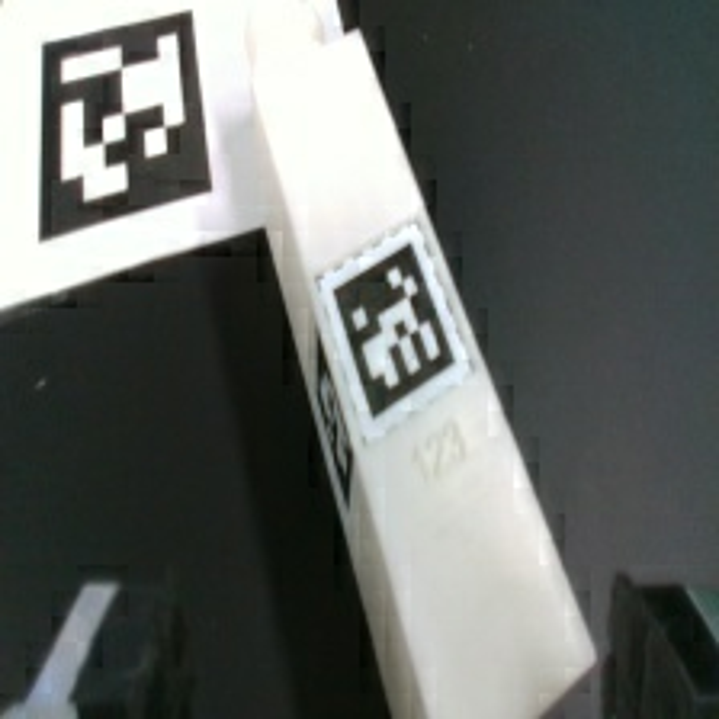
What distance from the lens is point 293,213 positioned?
4.56 inches

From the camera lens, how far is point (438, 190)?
161mm

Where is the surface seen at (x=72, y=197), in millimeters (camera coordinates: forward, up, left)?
(149, 26, 86)

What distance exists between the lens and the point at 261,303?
0.143 meters

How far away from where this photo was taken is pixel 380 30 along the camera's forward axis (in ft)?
0.599

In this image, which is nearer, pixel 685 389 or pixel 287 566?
pixel 287 566

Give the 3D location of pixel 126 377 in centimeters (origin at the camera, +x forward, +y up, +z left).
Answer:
(13.3, -0.3, 6.2)

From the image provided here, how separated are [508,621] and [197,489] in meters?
0.076

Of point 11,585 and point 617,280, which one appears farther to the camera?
point 617,280

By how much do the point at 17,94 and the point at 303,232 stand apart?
0.110 m

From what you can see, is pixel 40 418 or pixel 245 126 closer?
pixel 40 418

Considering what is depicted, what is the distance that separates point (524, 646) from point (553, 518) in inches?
1.81

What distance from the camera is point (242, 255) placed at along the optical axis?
0.148m

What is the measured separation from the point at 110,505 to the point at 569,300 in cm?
12.9

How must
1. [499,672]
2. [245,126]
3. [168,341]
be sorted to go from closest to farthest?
[499,672]
[168,341]
[245,126]

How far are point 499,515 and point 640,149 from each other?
0.386 ft

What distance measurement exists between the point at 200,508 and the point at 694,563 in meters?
0.124

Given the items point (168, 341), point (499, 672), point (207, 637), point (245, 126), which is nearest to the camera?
point (499, 672)

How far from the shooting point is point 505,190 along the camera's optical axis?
163mm

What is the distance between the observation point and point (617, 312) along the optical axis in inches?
5.97

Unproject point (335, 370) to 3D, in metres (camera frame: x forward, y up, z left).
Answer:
(0.104, -0.002, 0.006)

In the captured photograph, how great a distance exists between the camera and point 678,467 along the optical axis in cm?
13.7

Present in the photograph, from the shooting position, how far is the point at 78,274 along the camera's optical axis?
14.2cm
